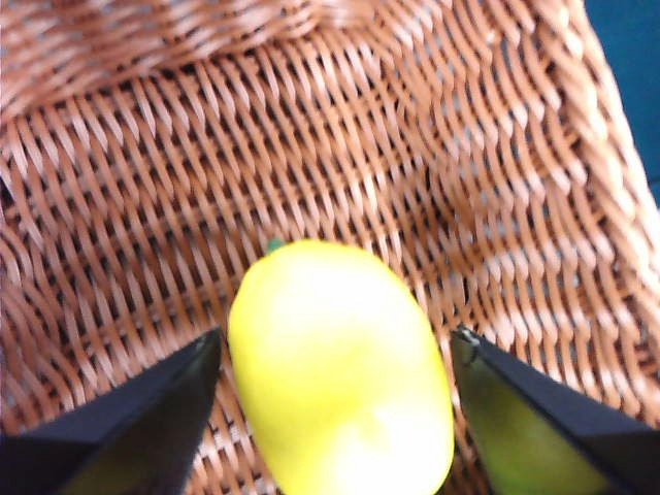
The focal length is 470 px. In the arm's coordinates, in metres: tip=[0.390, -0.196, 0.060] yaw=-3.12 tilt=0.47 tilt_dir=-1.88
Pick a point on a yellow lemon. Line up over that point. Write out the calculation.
Yellow lemon: pixel (340, 372)
Spot straight below the gripper: (341, 360)
Gap right in the image ≈ -0.003 m
Gap up in the image ≈ -0.001 m
Image right, in the arm's axes = (cos(yaw), sin(yaw)) = (cos(-3.12), sin(-3.12)) = (-1.000, -0.022)
Image up, in the arm's axes = (-sin(yaw), cos(yaw)) = (0.022, -1.000)
Move = gap right * image right + gap up * image up = -0.003 * (-1.000, -0.022) + (-0.001) * (0.022, -1.000) = (0.003, 0.001) m
New position = tip + move = (0.390, -0.196) + (0.003, 0.001) = (0.393, -0.195) m
Length of the move = sqrt(0.003^2 + 0.001^2) = 0.003 m
Lined up already (within 0.02 m)? 0.003 < 0.02, so yes
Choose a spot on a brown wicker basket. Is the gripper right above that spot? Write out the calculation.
Brown wicker basket: pixel (308, 154)
Spot straight below the gripper: (341, 360)
Gap right in the image ≈ -0.005 m
Gap up in the image ≈ 0.067 m
Image right, in the arm's axes = (cos(yaw), sin(yaw)) = (cos(-3.12), sin(-3.12)) = (-1.000, -0.022)
Image up, in the arm's axes = (-sin(yaw), cos(yaw)) = (0.022, -1.000)
Move = gap right * image right + gap up * image up = -0.005 * (-1.000, -0.022) + 0.067 * (0.022, -1.000) = (0.006, -0.067) m
New position = tip + move = (0.390, -0.196) + (0.006, -0.067) = (0.396, -0.263) m
Length of the move = sqrt(0.006^2 + (-0.067)^2) = 0.067 m
Lined up (within 0.02 m)? 0.067 >= 0.02, so no
